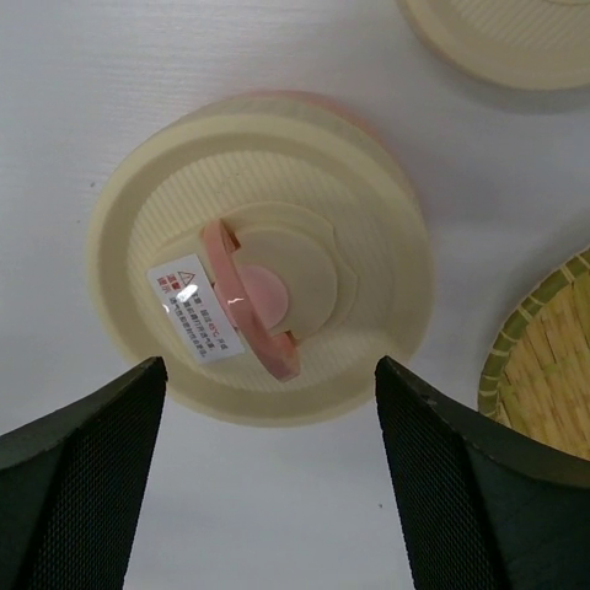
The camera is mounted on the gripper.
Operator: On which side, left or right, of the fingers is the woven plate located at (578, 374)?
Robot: right
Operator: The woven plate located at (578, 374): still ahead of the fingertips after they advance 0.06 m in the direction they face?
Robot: no
